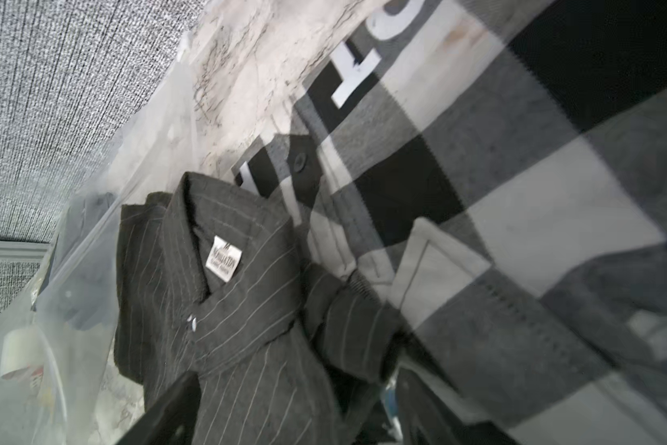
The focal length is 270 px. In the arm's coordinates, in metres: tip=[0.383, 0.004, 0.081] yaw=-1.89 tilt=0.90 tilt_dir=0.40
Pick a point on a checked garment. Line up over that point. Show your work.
Checked garment: at (508, 210)
Spot straight below the gripper: (338, 371)
Offset right in the image ≈ 0.063 m
Offset up in the image ≈ 0.059 m
Image right, in the arm's axes = (cos(yaw), sin(yaw)) = (cos(-1.89), sin(-1.89)) = (-0.314, -0.949)
Image up, in the arm's axes = (-sin(yaw), cos(yaw)) = (0.949, -0.314)
Move = offset right * image right + offset up * image up = 0.063 * (-0.314, -0.949) + 0.059 * (0.949, -0.314) = (0.036, -0.078) m
Target = tip + move = (0.383, 0.004) + (0.036, -0.078) = (0.419, -0.074) m
Distance to move = sqrt(0.036^2 + (-0.078)^2) = 0.086 m
Lined up before moving (within 0.02 m)? 0.086 >= 0.02, so no
